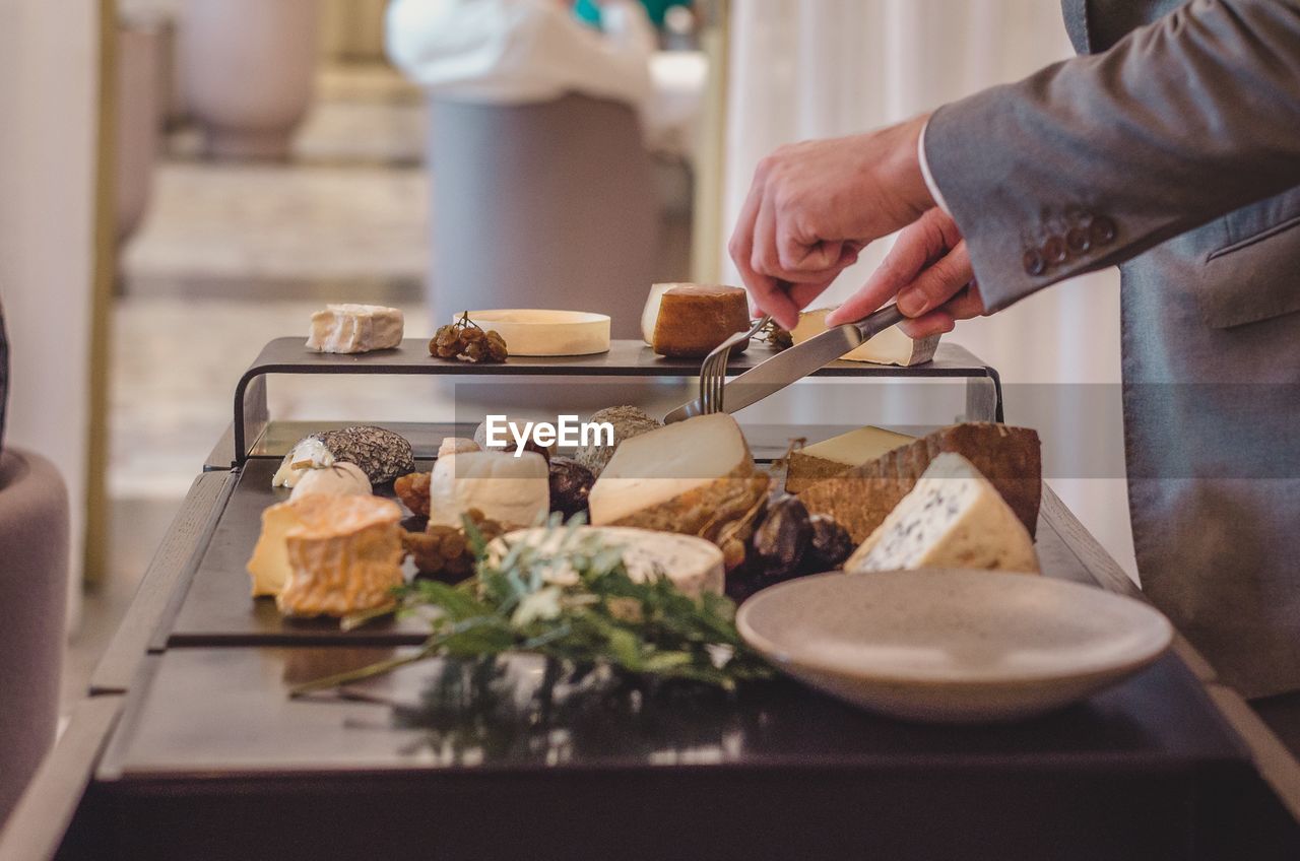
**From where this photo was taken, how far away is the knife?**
about 53 inches

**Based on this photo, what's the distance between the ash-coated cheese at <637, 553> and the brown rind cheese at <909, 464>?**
about 8 inches

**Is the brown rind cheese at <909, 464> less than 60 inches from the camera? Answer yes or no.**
yes

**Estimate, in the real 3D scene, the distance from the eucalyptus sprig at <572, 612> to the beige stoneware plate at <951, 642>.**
about 7 inches

